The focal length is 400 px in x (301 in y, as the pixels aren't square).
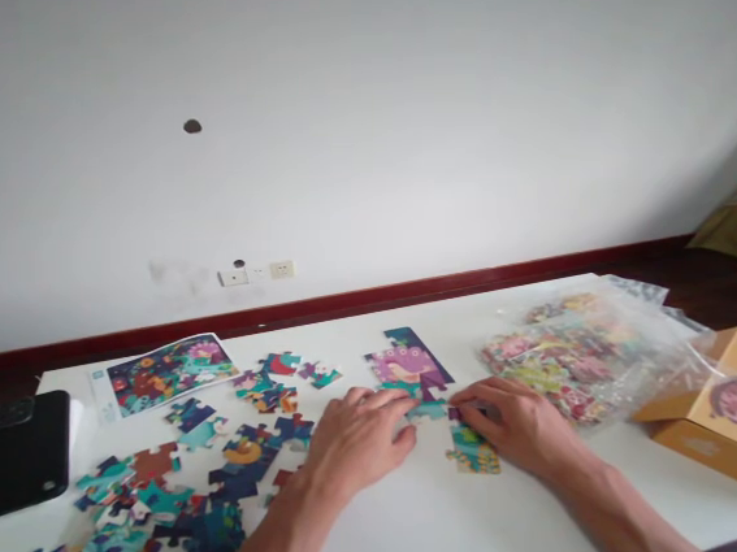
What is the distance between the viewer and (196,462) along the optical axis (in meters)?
0.389

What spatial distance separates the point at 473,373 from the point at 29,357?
1.656 m

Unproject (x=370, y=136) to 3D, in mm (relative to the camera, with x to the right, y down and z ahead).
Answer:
(-2, -523, 1245)

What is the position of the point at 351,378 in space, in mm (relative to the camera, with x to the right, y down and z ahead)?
(-23, 178, 508)

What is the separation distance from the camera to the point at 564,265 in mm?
2180

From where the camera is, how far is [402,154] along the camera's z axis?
51.98 inches

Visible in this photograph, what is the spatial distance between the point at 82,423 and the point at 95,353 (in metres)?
1.250

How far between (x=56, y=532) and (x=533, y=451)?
0.466 meters

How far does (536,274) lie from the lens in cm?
210.0

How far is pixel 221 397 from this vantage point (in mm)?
472

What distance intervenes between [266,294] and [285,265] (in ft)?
0.627

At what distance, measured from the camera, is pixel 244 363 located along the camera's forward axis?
0.529 metres

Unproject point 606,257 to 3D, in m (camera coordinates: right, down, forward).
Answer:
(1.234, -0.107, 2.272)

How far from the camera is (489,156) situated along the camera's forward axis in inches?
57.58

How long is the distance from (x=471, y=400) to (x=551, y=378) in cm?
11.2

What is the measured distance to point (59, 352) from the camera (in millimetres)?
1395

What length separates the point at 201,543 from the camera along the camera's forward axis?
12.43 inches

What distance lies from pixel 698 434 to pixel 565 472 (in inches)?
5.96
